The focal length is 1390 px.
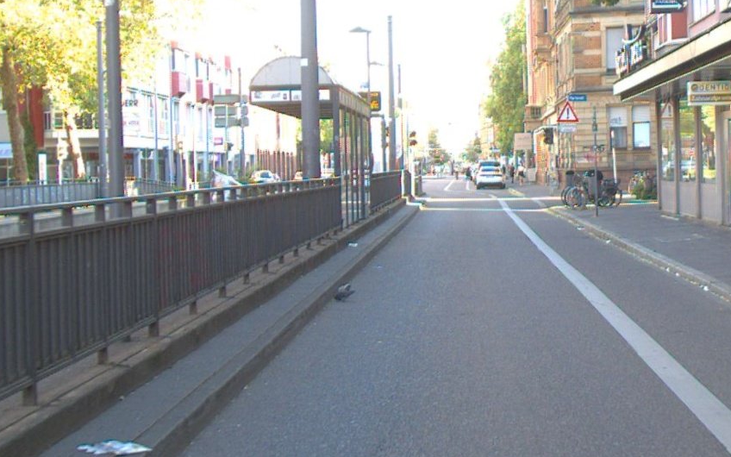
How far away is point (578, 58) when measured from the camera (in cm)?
6759

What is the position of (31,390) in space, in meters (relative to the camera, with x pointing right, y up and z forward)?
(-1.64, -0.76, 7.09)

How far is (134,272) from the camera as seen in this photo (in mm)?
9407

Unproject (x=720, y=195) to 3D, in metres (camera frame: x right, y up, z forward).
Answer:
(7.49, 0.65, 28.94)

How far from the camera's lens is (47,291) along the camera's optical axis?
24.6 ft

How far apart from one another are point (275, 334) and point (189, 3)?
51372 mm

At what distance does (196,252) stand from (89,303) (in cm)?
318

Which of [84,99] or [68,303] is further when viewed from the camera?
[84,99]

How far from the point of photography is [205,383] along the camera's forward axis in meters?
9.12

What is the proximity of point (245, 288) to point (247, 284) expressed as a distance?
1.23 feet

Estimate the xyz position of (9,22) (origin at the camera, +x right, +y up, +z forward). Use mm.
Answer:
(-13340, 7405, 53481)

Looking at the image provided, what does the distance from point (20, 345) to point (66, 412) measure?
47cm

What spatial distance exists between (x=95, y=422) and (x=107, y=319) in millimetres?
1074

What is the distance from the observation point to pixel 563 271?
2002 centimetres

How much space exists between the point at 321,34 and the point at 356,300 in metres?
7.79

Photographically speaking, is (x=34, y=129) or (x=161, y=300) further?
(x=34, y=129)

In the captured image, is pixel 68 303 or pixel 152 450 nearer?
pixel 152 450

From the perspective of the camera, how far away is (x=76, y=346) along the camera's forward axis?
7.92m

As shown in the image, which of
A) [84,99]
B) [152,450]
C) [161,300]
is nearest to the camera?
[152,450]

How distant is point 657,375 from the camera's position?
10.1 meters

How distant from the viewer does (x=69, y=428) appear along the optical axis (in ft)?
23.8

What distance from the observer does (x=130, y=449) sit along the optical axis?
6.97 m

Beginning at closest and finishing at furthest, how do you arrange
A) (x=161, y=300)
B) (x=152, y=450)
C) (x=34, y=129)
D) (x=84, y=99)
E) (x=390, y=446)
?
(x=152, y=450), (x=390, y=446), (x=161, y=300), (x=84, y=99), (x=34, y=129)
